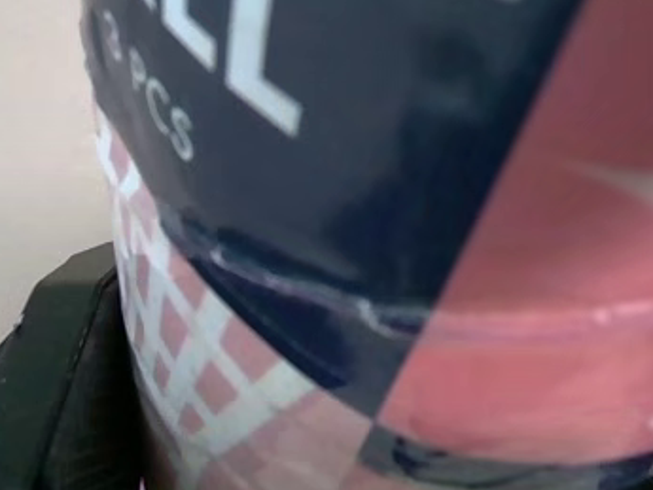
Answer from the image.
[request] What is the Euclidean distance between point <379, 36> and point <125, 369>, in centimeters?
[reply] 4.9cm.
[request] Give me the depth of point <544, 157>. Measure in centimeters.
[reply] 4.3cm.
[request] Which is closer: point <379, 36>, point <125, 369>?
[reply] Point <379, 36>.
